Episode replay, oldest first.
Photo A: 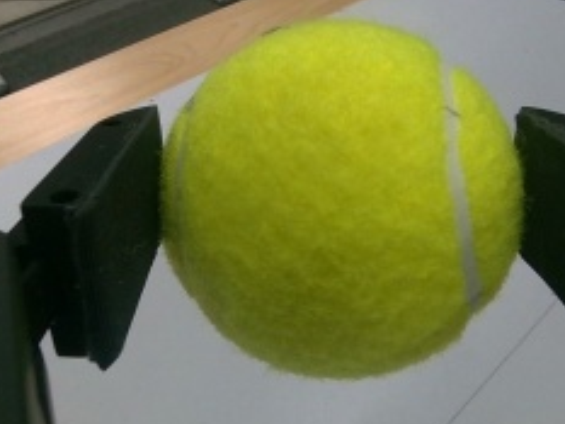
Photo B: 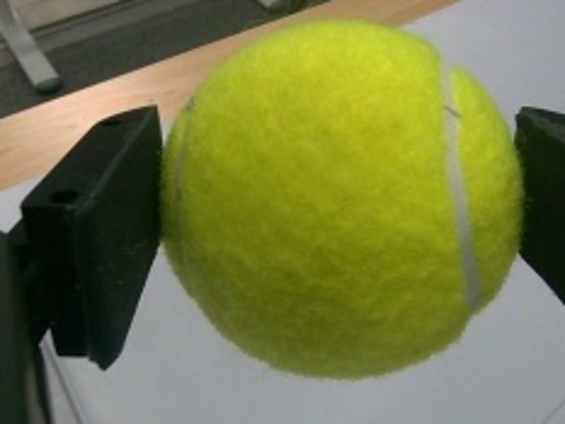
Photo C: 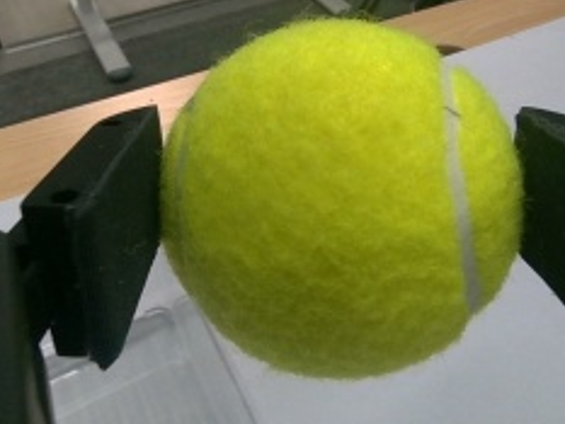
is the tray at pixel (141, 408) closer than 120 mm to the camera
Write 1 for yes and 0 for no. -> 0
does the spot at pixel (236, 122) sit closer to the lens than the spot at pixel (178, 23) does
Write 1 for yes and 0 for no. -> 1
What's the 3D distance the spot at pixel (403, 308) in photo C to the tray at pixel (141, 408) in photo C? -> 215 mm.
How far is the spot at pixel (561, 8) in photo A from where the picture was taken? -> 511 mm.
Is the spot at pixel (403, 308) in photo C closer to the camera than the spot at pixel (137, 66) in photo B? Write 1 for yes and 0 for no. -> 1
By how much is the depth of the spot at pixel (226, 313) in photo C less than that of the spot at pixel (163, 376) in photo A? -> 187 mm.
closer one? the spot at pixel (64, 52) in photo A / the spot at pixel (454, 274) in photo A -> The spot at pixel (454, 274) in photo A.
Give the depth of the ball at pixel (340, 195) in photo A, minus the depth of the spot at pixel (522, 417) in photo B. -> -191 mm.
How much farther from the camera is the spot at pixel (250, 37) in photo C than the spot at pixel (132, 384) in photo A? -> 1478 mm.
